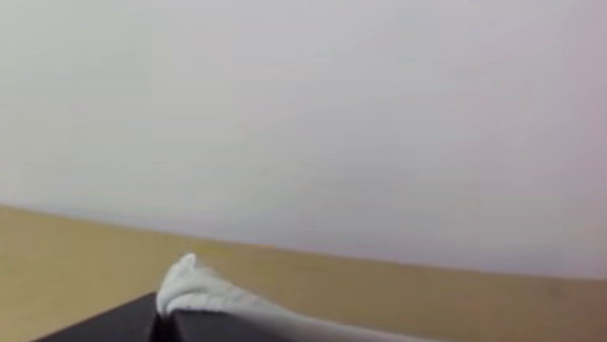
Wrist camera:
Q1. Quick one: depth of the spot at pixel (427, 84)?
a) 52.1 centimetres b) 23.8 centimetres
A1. a

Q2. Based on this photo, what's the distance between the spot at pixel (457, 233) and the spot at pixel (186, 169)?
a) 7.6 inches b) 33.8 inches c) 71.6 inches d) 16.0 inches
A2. d

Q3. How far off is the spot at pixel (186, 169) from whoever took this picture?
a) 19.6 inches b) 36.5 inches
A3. a

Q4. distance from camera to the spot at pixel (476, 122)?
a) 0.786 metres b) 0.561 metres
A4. b

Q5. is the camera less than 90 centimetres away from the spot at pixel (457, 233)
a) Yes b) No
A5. a

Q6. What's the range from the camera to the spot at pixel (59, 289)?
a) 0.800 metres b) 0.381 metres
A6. b

